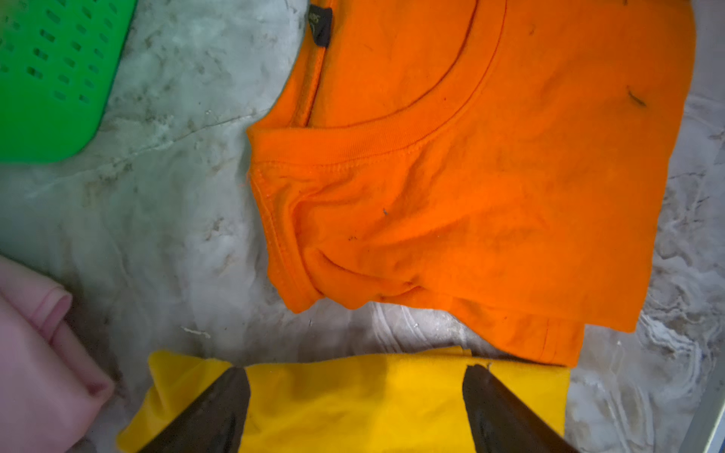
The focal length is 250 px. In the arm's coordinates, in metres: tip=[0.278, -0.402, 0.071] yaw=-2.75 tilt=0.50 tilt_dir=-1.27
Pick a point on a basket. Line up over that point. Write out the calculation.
Basket: at (61, 38)
Going straight down, the gripper lands at: (354, 328)
Offset right in the image ≈ -0.131 m
Offset up in the image ≈ 0.132 m
Image right, in the arm's axes = (cos(yaw), sin(yaw)) = (cos(-2.75), sin(-2.75)) = (-0.924, -0.382)
Image up, in the arm's axes = (-sin(yaw), cos(yaw)) = (0.382, -0.924)
Move = offset right × image right + offset up × image up = -0.131 × (-0.924, -0.382) + 0.132 × (0.382, -0.924) = (0.171, -0.072) m
Goal = tip + move = (0.278, -0.402) + (0.171, -0.072) = (0.449, -0.474) m
Distance to move = √(0.171² + (-0.072)²) = 0.186 m
Lined up to begin with (within 0.02 m)? 0.186 ≥ 0.02, so no
